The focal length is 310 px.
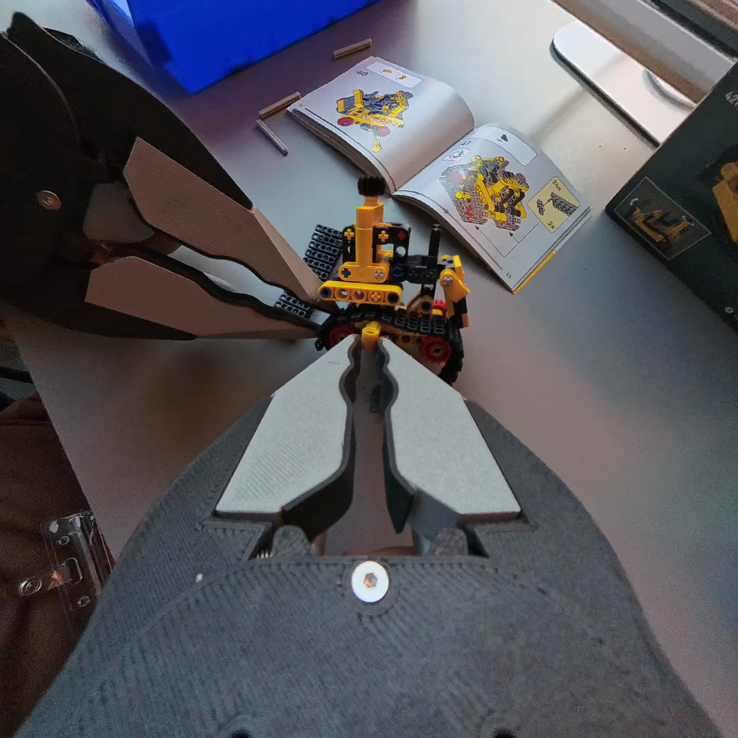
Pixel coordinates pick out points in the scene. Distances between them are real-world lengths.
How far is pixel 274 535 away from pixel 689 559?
0.238 m

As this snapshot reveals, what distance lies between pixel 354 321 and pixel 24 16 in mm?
133

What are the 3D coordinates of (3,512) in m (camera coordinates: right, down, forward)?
(-0.226, 0.089, 0.192)

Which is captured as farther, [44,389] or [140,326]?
[44,389]

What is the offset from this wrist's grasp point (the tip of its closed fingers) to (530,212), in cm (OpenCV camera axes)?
(11.8, -10.0, 7.4)

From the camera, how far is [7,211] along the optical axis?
100 millimetres

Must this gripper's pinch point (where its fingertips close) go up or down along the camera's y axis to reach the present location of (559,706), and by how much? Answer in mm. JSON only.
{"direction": "down", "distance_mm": 56}

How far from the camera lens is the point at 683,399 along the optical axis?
19.9cm

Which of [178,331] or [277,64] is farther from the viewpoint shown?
[277,64]

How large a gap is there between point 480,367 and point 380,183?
0.405 ft

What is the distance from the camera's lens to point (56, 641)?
6.94 inches

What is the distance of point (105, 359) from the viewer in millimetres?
194

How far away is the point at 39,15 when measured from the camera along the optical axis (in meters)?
0.281

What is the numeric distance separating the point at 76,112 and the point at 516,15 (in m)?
0.412

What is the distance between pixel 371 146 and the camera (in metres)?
0.232

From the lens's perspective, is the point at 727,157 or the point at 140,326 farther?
the point at 727,157

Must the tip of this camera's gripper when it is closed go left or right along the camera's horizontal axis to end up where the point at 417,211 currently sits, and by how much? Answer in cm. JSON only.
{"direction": "right", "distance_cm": 3.7}

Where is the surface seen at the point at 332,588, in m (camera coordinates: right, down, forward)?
(-0.006, 0.035, 0.049)

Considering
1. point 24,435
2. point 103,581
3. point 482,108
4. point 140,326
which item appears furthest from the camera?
point 482,108

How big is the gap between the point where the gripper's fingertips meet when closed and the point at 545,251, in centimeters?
16.4

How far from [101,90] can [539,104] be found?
32.4cm

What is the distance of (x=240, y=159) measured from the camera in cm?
24.3

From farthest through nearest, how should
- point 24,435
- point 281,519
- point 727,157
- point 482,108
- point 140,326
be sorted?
point 482,108 → point 24,435 → point 727,157 → point 140,326 → point 281,519

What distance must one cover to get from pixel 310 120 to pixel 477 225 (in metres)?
0.158

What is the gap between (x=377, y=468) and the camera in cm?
18.1

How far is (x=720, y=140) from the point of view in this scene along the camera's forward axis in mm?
163

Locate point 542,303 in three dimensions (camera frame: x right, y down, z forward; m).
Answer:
(0.121, -0.045, 0.215)
